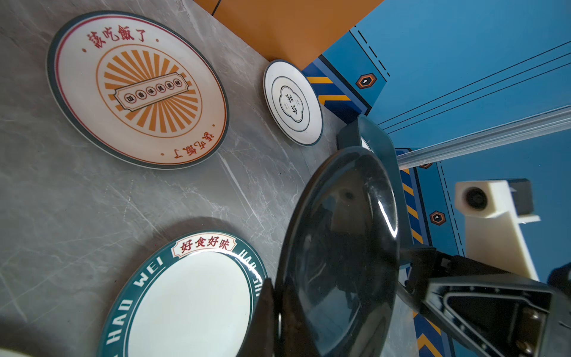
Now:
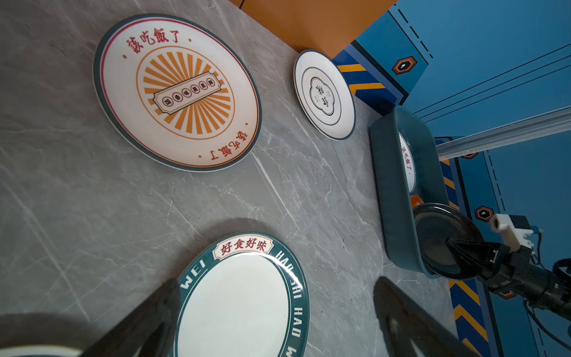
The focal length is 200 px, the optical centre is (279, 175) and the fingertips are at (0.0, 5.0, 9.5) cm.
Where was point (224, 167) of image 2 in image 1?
[188, 166]
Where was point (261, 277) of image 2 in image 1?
[223, 276]
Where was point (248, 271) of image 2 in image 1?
[209, 270]
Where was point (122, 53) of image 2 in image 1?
[82, 46]
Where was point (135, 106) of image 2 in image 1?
[93, 100]
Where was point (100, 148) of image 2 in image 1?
[51, 141]
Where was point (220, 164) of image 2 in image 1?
[184, 162]
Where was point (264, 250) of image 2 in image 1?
[227, 248]
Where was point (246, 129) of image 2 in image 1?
[213, 130]
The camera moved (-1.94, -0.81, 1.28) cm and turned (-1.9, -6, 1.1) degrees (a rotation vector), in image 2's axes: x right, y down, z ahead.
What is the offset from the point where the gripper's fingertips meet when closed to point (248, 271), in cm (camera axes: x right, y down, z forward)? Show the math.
Match in image 1: (209, 270)
Lens distortion: small
Corrected for the turn = (209, 270) rotated by (1.9, 6, -1.1) degrees = (234, 260)
Disparity in x = 234 − 248 = -14 px
Pixels from centre = 234 − 279 = -45 px
Depth = (focal length × move right − pixels from centre × move ahead) / disparity = (200 × (-1.94) − (-45) × 1.28) / (-14) = (-388 − (-57.6)) / (-14) = -330.4 / (-14) = 23.6 cm
Right of the camera ≈ -3.6 cm
Down from the camera ≈ 10.6 cm
Offset = (right, down, depth) − fingertips = (-3.6, 10.6, 23.6) − (0.0, 5.0, 9.5) = (-3.6, 5.6, 14.1) cm
Would closing now pinch that exact spot? no
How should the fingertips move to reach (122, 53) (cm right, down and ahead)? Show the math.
Match in image 1: (82, 46)
Lens distortion: small
Corrected for the turn = (82, 46) rotated by (1.9, 6, -1.1) degrees = (114, 52)
Disparity in x = 114 − 122 = -8 px, too small to triangulate
Depth by eye ≈ 20.6 cm
Right of the camera ≈ -16.1 cm
Down from the camera ≈ -11.8 cm
Offset = (right, down, depth) − fingertips = (-16.1, -11.8, 20.6) − (0.0, 5.0, 9.5) = (-16.1, -16.8, 11.1) cm
Would closing now pinch that exact spot? no
